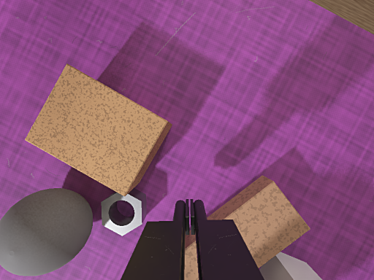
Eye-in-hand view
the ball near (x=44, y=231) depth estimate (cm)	10.9
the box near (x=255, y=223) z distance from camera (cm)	13.8
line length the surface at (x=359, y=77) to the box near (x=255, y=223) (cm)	15.6
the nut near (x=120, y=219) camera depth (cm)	15.2
